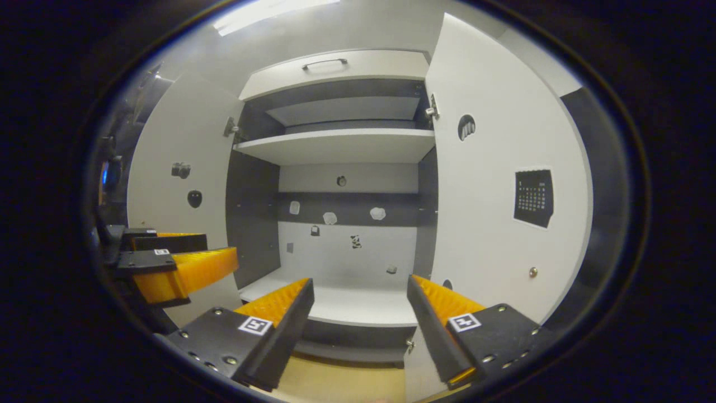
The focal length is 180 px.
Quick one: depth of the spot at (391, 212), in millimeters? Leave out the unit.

544

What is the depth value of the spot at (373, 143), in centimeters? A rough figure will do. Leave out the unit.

36

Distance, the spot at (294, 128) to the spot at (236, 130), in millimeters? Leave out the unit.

270

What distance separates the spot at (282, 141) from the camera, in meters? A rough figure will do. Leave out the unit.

0.34

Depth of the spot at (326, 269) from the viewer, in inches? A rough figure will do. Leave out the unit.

22

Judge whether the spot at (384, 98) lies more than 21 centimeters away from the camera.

Yes

